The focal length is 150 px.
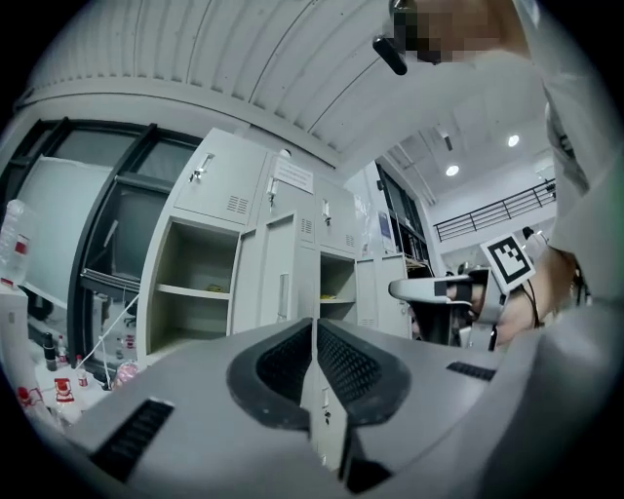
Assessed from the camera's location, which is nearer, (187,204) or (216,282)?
(187,204)

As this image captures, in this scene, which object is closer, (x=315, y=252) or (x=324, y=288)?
(x=315, y=252)

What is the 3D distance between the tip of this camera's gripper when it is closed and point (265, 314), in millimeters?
261

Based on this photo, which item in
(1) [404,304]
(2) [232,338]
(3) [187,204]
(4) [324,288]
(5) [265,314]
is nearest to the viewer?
(2) [232,338]

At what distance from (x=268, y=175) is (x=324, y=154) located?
4.184ft

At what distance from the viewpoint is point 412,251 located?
3.433 metres

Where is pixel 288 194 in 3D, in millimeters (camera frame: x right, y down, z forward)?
(-119, -242, 635)

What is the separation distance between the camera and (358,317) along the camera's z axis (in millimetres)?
695

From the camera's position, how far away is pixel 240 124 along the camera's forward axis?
1070 mm

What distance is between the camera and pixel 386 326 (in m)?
0.607

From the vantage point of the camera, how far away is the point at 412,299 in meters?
0.157

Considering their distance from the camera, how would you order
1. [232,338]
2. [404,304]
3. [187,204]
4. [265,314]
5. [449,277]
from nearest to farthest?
[232,338], [449,277], [265,314], [187,204], [404,304]

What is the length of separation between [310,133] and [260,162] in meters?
1.280

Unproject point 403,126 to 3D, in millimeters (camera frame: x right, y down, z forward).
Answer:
(854, -1178, 1047)

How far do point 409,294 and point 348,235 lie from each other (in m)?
0.661

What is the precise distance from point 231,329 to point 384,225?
87.45 inches

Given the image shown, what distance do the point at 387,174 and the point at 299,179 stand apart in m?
4.546

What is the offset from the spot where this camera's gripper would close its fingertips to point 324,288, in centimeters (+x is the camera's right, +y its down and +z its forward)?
(5.9, 23.1, 88.3)

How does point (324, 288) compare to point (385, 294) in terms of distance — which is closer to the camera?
point (385, 294)

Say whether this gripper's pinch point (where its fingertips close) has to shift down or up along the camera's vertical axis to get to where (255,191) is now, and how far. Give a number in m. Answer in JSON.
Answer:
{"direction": "up", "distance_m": 0.280}

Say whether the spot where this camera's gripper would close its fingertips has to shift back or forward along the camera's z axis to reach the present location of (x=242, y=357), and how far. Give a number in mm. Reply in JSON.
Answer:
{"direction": "back", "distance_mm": 56}

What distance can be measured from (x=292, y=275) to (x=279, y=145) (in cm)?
152.8

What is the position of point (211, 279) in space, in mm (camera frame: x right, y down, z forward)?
(-549, 166, 678)

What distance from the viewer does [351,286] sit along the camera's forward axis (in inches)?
31.93

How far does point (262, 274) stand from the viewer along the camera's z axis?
0.356m

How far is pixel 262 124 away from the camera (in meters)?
1.161

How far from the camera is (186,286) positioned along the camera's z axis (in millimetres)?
595
